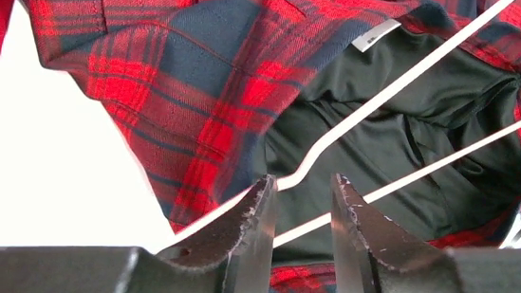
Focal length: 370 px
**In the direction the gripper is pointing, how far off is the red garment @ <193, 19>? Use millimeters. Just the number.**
105

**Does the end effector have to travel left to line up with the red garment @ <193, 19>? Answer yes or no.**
Yes.

